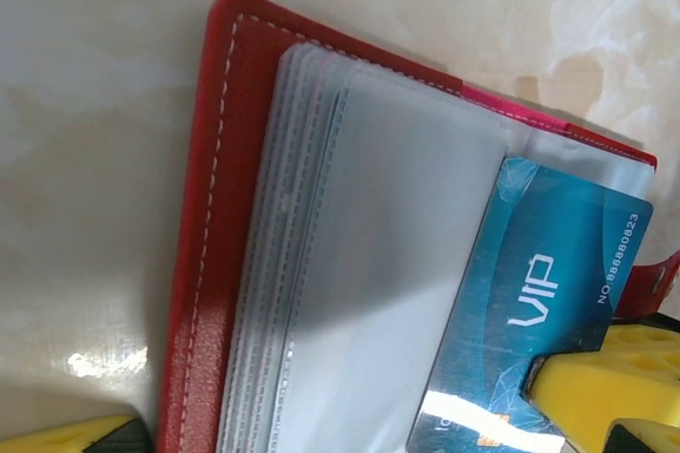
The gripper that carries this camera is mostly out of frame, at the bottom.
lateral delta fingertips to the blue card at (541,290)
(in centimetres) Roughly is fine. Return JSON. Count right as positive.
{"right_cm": 5}
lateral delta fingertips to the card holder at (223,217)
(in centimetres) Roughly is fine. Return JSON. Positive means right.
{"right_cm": -3}
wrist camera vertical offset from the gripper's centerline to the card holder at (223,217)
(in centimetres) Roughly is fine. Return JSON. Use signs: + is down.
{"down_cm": -4}
